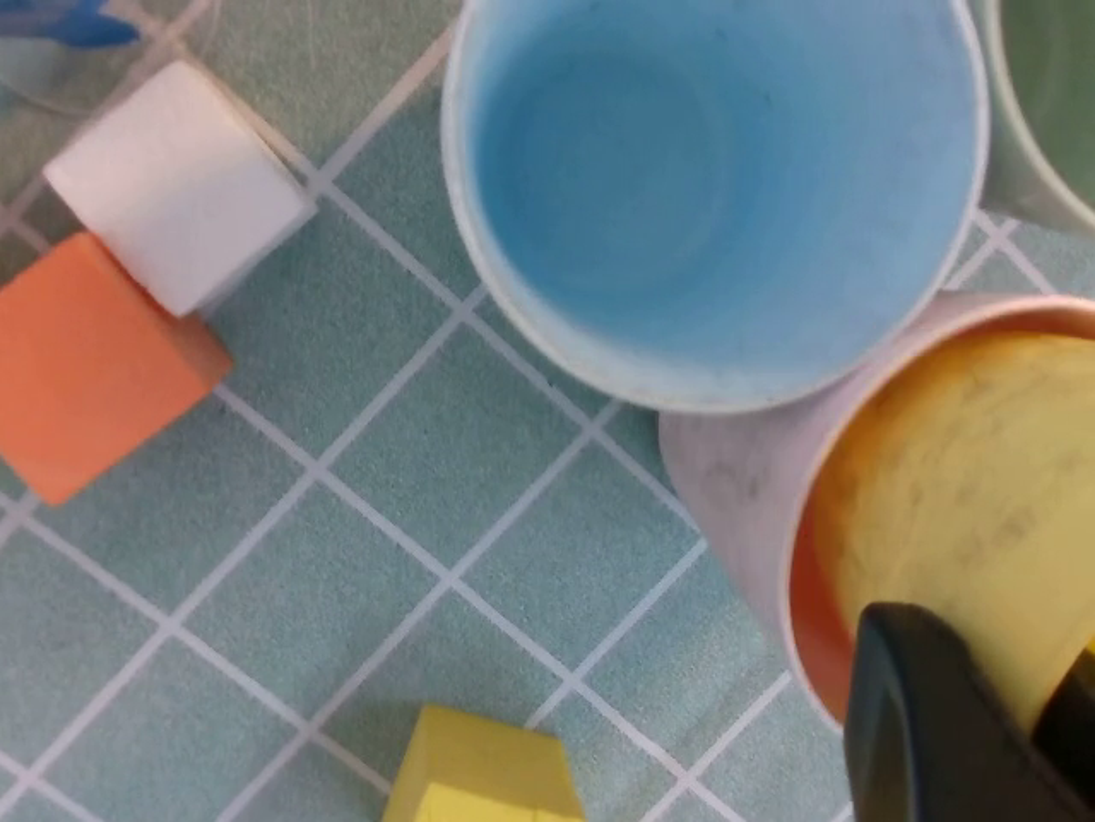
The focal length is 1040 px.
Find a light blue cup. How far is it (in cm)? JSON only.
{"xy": [710, 190], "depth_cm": 22.2}
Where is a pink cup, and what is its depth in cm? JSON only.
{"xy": [736, 471], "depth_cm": 16.8}
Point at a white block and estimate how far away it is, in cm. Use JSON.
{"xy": [180, 180], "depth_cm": 19.0}
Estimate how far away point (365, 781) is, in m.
0.248
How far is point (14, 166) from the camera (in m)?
0.214
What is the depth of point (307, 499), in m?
0.234
